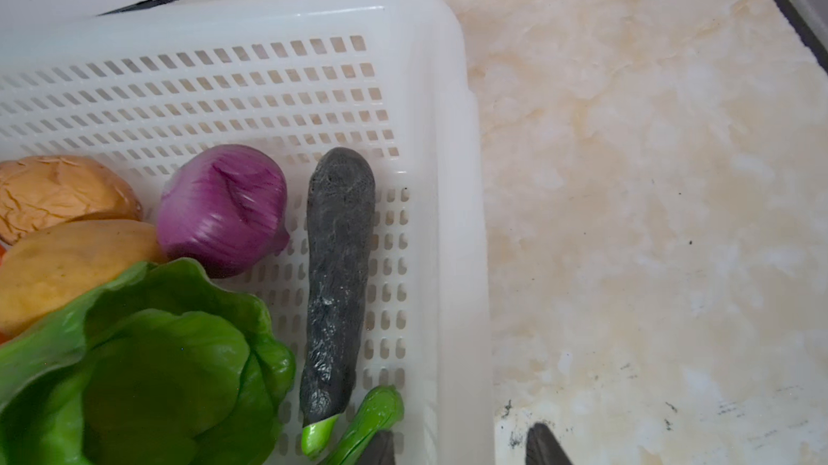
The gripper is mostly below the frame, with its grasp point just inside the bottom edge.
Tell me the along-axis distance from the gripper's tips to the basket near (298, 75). About 16.0 centimeters.
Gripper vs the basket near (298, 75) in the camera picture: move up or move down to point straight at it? Up.
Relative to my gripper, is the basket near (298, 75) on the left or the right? Left.
